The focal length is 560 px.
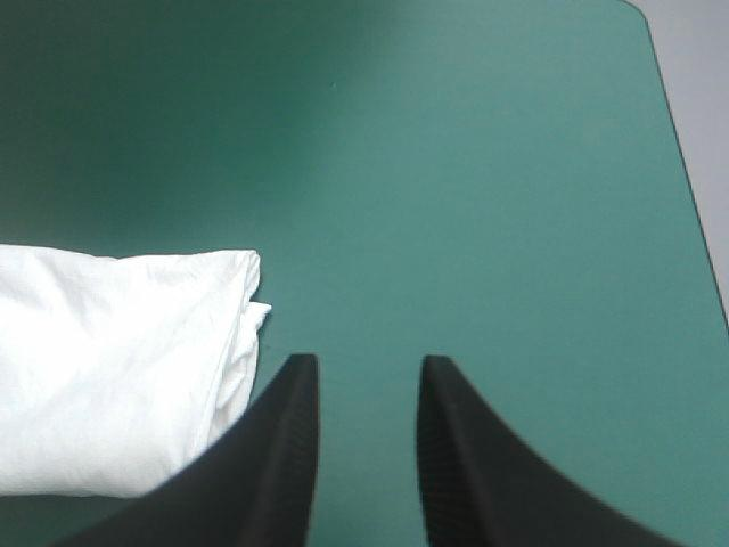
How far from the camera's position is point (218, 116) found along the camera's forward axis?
475 mm

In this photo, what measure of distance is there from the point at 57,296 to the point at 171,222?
91mm

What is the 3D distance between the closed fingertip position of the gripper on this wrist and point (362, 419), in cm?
25.6

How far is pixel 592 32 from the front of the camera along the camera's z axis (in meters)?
0.549

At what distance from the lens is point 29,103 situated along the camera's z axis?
1.540ft

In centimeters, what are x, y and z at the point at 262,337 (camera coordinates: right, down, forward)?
(-7.0, 6.3, 38.8)

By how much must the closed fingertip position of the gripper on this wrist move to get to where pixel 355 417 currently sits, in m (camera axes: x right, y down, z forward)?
(-0.006, 0.079, 0.243)

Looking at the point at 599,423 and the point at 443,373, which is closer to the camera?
the point at 443,373

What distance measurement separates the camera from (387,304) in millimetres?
405

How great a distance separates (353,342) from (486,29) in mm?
338

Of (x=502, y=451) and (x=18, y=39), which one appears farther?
(x=18, y=39)

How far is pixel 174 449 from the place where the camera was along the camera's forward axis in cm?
31.8

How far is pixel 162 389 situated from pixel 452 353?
0.628 ft

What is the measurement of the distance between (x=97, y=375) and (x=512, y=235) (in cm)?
30.9

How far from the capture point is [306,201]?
0.441 metres

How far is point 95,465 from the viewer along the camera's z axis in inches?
13.23

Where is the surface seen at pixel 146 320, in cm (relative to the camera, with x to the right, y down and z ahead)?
(-14.7, 5.0, 38.2)

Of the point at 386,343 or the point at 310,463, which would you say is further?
the point at 386,343

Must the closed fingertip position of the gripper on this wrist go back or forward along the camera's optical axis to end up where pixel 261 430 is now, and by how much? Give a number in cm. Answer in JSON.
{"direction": "back", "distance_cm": 3.6}

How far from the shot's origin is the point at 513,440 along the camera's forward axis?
0.086 metres

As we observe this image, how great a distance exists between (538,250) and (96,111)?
37.5cm

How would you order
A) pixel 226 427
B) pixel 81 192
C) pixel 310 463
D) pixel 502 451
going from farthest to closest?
pixel 81 192 → pixel 226 427 → pixel 310 463 → pixel 502 451

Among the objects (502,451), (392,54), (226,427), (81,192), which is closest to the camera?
(502,451)

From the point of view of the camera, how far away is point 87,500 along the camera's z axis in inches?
13.12

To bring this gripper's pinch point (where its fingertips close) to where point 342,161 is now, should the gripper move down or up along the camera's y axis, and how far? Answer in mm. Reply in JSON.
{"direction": "up", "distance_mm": 102}

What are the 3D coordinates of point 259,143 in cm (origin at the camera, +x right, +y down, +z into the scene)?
(-8.6, -8.6, 46.4)

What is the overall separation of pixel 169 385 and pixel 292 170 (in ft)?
0.625
